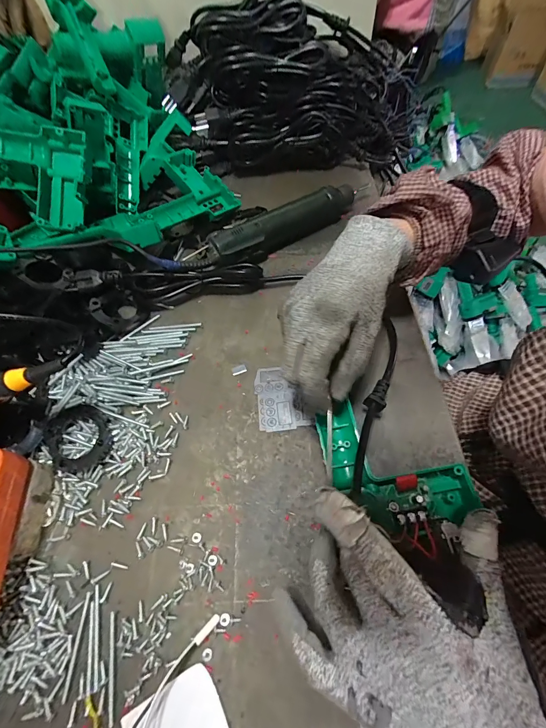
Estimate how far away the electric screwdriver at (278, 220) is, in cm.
41.9
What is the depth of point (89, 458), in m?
0.285
